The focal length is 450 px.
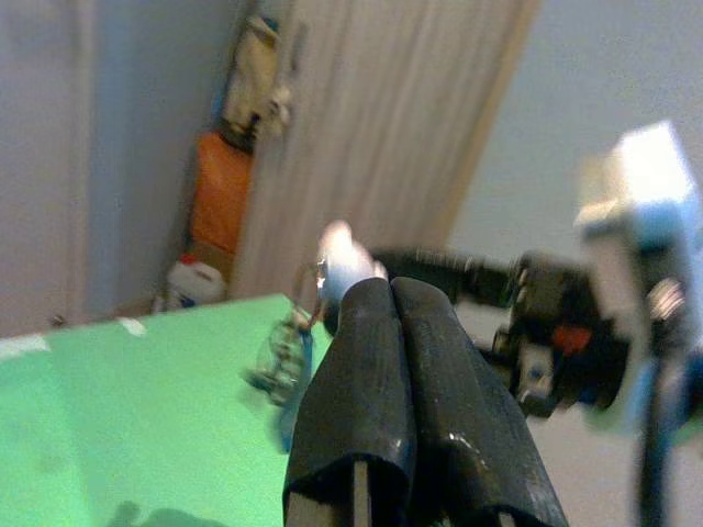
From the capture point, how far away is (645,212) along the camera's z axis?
11.2 cm

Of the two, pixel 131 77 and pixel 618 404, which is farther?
pixel 131 77

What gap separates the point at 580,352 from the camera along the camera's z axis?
14.8 centimetres

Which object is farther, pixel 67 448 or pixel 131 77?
pixel 131 77

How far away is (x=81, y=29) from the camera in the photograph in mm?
802

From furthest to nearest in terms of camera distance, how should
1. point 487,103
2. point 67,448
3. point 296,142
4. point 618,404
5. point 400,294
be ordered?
point 296,142
point 487,103
point 67,448
point 618,404
point 400,294

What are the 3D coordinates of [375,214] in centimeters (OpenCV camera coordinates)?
(3.9, -10.4, 95.5)

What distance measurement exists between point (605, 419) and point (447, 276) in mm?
78

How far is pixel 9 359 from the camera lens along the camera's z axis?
1.464 feet

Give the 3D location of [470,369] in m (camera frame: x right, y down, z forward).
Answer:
(0.016, 0.015, 0.064)

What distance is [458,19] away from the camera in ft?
2.705

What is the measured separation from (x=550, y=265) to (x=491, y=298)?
29mm

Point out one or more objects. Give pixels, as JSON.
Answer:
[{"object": "keys", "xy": [283, 357]}]

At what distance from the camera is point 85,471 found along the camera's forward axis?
351 mm

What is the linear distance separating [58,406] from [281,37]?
0.781 meters

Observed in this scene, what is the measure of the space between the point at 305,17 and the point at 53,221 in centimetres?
64.4

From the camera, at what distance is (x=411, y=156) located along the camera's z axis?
0.902 m

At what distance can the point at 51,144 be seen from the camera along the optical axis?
830mm
